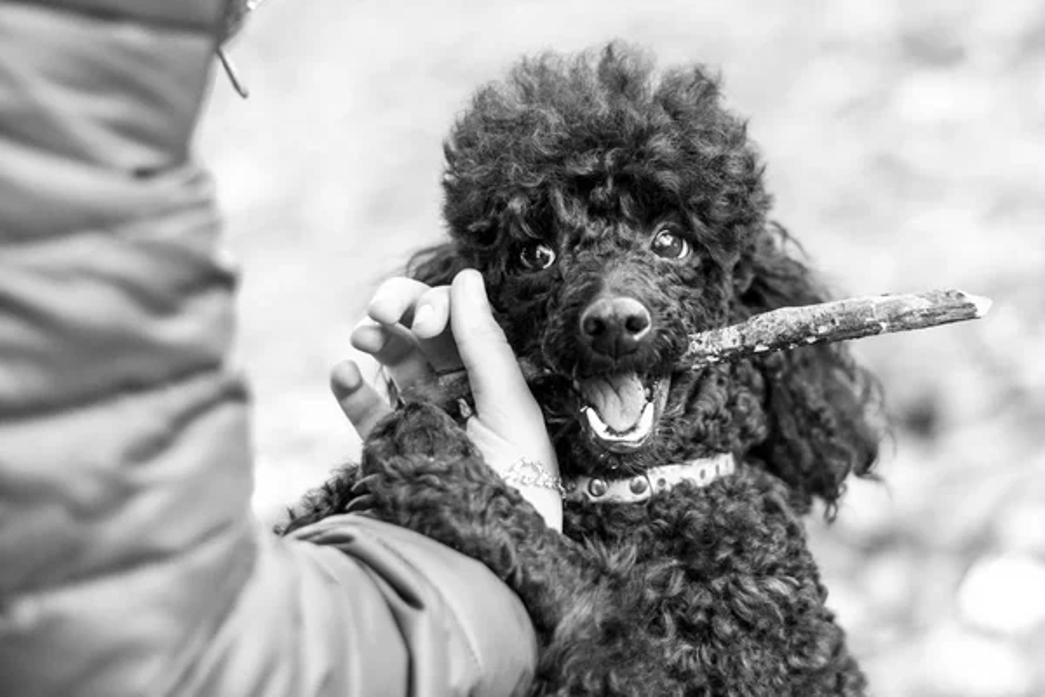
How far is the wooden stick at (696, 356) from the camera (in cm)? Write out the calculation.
Edge pixels: (440, 390), (979, 297)
Physical size ≈ 21.1 cm
Size in the image = √((979 − 440)² + (390 − 297)²) = 547 px
Focal length ≈ 3550 px
Distance from the camera = focal length × physical size / size in the image = 3550 × 21.1 / 547 = 136.9 cm
